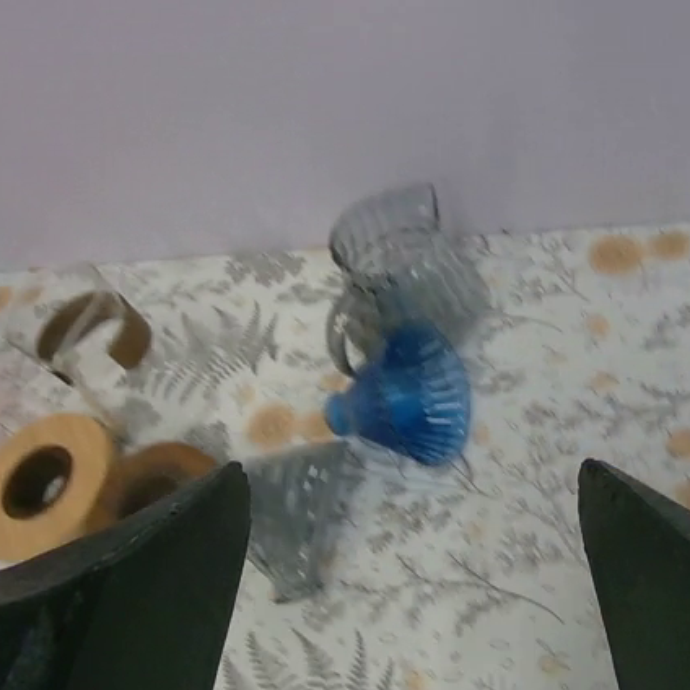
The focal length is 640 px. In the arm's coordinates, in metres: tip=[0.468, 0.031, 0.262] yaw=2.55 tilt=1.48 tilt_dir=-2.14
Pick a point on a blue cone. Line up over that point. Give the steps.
Blue cone: at (406, 402)
Going straight down, the gripper lands at: (532, 683)
Gap right in the image ~ -0.061 m
Gap up in the image ~ 0.166 m
Image right, in the arm's axes = (cos(yaw), sin(yaw)) = (cos(2.55), sin(2.55)) = (-0.830, 0.558)
Image up, in the arm's axes = (-sin(yaw), cos(yaw)) = (-0.558, -0.830)
Move = gap right * image right + gap up * image up = -0.061 * (-0.830, 0.558) + 0.166 * (-0.558, -0.830) = (-0.042, -0.172) m
Goal = tip + move = (0.468, 0.031) + (-0.042, -0.172) = (0.426, -0.141) m
Length of the move = sqrt((-0.042)**2 + (-0.172)**2) = 0.177 m
Lined up already (within 0.02 m)? 0.177 >= 0.02, so no
